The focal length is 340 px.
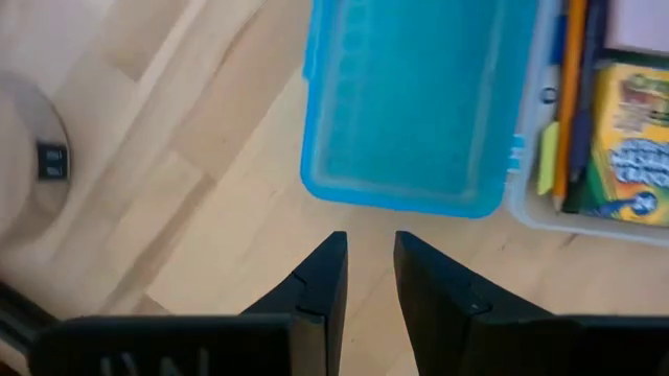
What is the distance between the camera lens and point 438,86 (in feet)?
0.797

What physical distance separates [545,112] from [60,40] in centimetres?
36.1

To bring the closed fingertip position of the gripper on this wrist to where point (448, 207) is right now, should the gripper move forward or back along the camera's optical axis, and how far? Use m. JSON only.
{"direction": "forward", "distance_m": 0.134}

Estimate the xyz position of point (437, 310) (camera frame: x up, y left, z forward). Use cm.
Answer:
(-2.4, -2.0, 6.8)

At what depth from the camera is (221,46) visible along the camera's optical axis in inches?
9.88

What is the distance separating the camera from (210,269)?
0.261 meters

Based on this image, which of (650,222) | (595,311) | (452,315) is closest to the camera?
(452,315)

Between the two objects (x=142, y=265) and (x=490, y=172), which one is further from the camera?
(x=142, y=265)

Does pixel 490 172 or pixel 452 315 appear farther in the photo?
pixel 490 172

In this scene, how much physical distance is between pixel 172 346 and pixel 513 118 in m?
0.246

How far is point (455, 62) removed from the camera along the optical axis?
0.241m

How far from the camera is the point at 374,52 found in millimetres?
242

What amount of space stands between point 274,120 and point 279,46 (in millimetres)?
55

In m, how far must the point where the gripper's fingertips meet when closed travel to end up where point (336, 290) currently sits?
0.041

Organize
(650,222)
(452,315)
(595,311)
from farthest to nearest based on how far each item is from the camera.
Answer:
(595,311) → (650,222) → (452,315)

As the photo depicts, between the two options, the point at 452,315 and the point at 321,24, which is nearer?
the point at 452,315

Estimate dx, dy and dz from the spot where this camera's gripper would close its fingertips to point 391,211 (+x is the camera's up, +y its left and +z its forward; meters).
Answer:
(0.004, -0.031, 0.145)

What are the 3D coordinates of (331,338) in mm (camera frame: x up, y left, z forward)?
(-30, 1, 70)

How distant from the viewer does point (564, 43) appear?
227mm

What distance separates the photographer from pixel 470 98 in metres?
0.243

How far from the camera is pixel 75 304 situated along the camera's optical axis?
26.6 centimetres

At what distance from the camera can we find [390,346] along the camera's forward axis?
259 mm

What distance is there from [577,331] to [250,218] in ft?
0.790

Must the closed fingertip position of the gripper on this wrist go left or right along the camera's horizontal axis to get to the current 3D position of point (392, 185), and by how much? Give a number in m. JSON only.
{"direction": "right", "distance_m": 0.030}

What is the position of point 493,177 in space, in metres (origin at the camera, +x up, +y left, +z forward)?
(0.010, -0.110, 0.236)

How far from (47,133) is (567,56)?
14.43 inches

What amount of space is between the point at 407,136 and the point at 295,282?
19.4 centimetres
